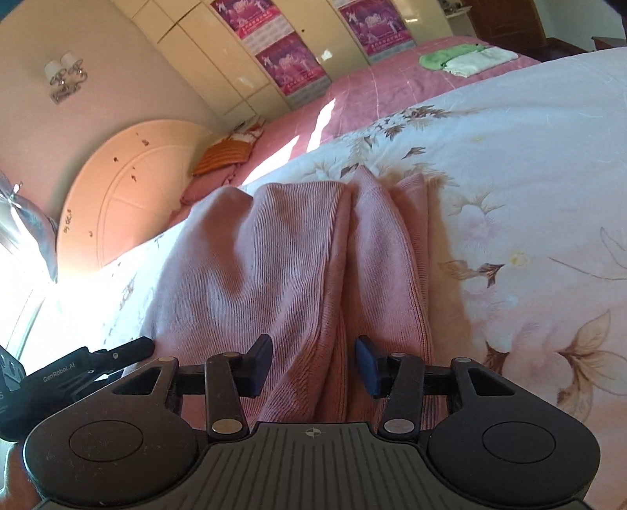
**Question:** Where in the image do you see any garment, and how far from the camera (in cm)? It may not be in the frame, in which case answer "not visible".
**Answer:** column 313, row 254, 17.2 cm

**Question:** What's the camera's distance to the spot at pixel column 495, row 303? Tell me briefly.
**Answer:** About 13.9 cm from the camera.

